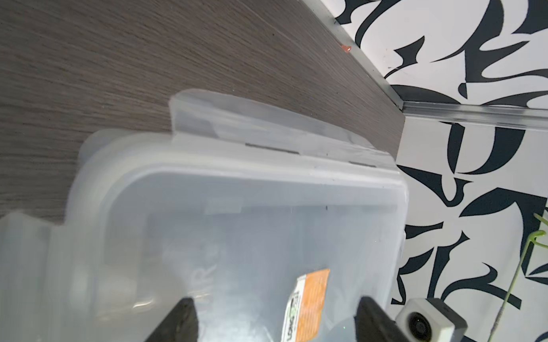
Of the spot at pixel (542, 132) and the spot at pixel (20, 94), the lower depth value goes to the spot at pixel (20, 94).
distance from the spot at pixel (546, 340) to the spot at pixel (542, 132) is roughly 39.7 cm
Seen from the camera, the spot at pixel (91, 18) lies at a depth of 14.7 cm.
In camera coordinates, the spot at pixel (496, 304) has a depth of 59.7 cm.
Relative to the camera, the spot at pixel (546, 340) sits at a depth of 55.0 cm.
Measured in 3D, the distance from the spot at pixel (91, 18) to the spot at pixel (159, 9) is 4.3 cm.
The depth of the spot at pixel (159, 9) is 17.5 cm.
